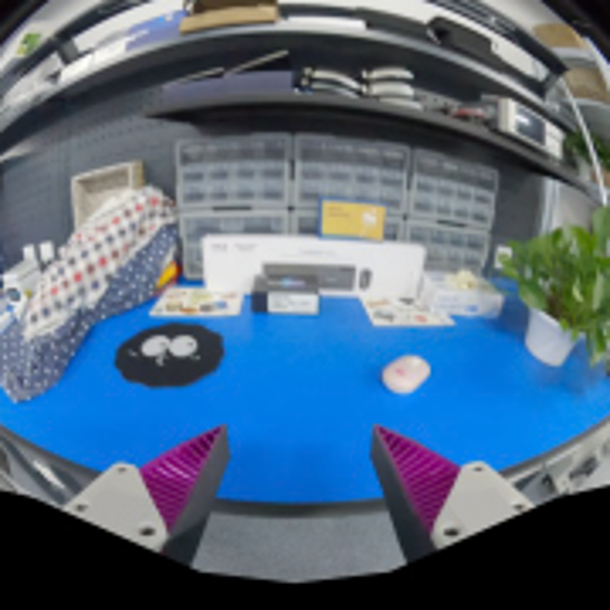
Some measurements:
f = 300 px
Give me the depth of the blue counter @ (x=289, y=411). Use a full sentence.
The blue counter @ (x=289, y=411) has a depth from the camera of 0.397 metres.

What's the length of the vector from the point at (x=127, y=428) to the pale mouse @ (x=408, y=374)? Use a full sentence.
The distance separating the point at (x=127, y=428) and the pale mouse @ (x=408, y=374) is roughly 0.426 metres.

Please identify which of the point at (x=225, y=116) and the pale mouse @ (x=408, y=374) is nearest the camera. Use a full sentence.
Checking the point at (x=225, y=116) against the pale mouse @ (x=408, y=374), the one with less depth is the pale mouse @ (x=408, y=374).

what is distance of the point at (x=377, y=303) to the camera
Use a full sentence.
Along the camera's viewing axis, the point at (x=377, y=303) is 0.711 metres out.

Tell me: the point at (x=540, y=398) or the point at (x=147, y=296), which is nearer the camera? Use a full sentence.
Out of the point at (x=540, y=398) and the point at (x=147, y=296), closest to the camera is the point at (x=540, y=398).

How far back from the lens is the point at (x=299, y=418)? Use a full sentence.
The distance from the camera to the point at (x=299, y=418) is 0.387 metres.

